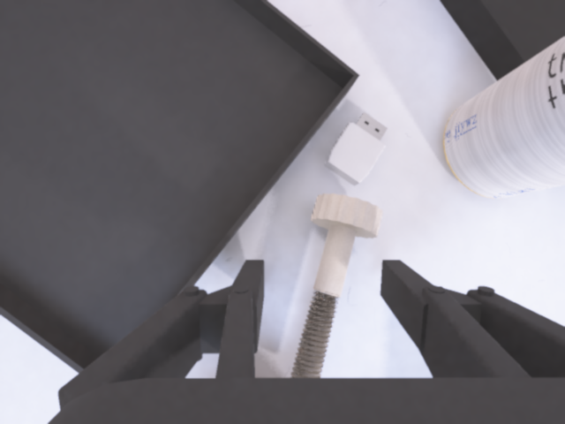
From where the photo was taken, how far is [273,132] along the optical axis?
0.148 meters

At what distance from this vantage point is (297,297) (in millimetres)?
142

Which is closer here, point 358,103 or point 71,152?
point 71,152

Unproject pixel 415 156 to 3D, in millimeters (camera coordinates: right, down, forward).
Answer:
(68, -28, 160)

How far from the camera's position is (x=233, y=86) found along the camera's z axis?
148 millimetres

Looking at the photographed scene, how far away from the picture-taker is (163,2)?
14.9cm

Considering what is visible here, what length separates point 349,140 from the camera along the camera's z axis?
147mm

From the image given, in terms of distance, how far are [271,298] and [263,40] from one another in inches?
4.84

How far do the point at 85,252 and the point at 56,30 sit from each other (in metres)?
0.100

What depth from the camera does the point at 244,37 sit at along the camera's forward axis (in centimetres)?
15.2

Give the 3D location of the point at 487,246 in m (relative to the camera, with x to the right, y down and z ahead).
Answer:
(0.104, 0.018, 0.159)

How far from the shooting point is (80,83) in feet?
0.455

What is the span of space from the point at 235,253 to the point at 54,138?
91 mm

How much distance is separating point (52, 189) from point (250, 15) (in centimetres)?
12.0

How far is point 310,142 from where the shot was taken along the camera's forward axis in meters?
0.153

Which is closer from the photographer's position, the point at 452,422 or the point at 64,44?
the point at 452,422

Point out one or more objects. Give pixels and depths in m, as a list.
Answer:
- tray (140, 151): 0.138 m
- plug (357, 149): 0.147 m
- bolt (332, 272): 0.126 m

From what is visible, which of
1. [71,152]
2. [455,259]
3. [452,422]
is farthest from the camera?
[455,259]
